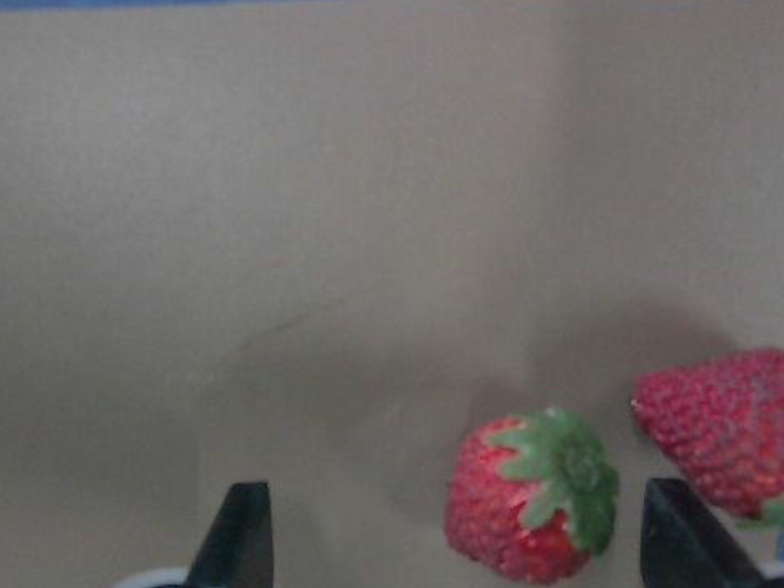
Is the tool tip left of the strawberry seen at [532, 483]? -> yes
